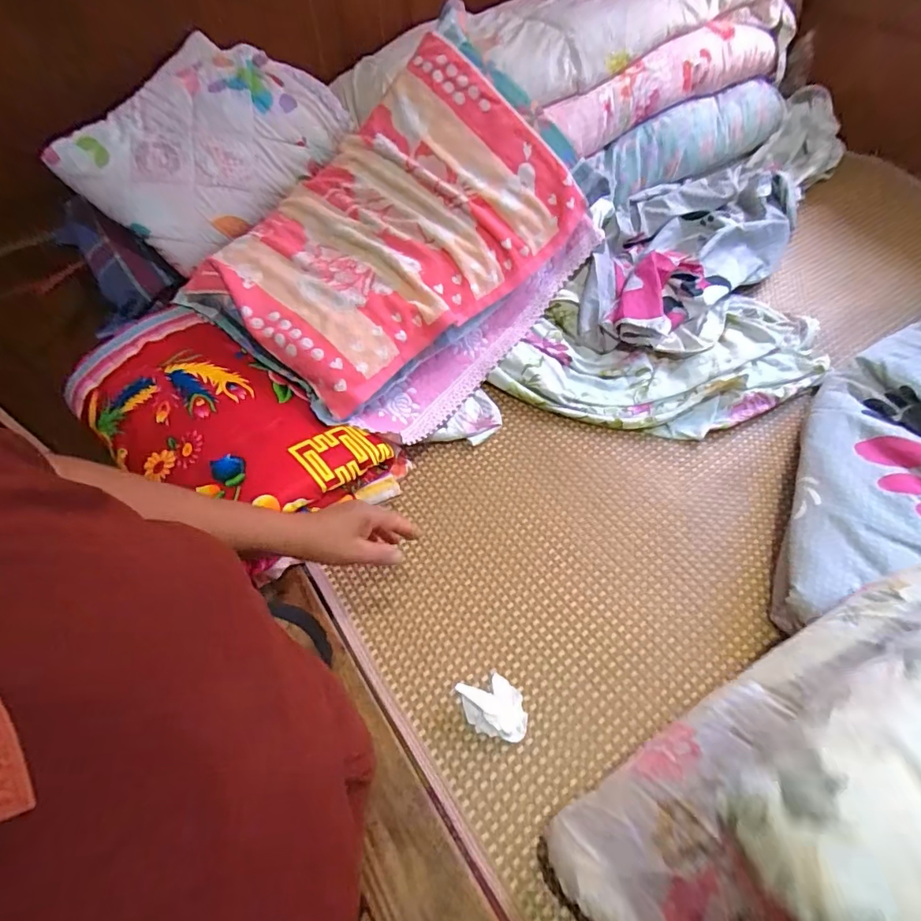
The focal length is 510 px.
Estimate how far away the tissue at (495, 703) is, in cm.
62.0
